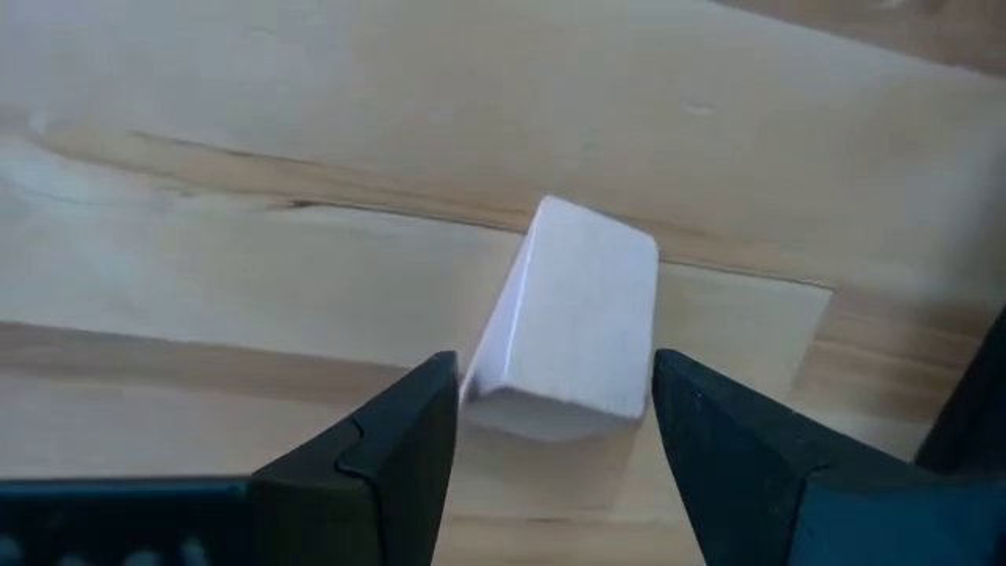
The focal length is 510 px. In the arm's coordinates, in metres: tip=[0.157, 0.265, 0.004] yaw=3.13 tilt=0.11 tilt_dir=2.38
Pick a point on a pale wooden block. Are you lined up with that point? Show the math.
Pale wooden block: pixel (569, 315)
Going straight down, the gripper lands at: (560, 371)
Offset right in the picture: about 0.001 m
Offset up in the picture: about 0.016 m
Picture right, in the arm's axes = (cos(yaw), sin(yaw)) = (cos(3.13), sin(3.13)) = (-1.000, 0.012)
Picture up, in the arm's axes = (-sin(yaw), cos(yaw)) = (-0.012, -1.000)
Move = offset right * picture right + offset up * picture up = 0.001 * (-1.000, 0.012) + 0.016 * (-0.012, -1.000) = (-0.001, -0.016) m
New position = tip + move = (0.157, 0.265) + (-0.001, -0.016) = (0.156, 0.249) m
Length of the move = sqrt((-0.001)^2 + (-0.016)^2) = 0.016 m
Lined up (within 0.02 m)? 0.016 < 0.02, so yes
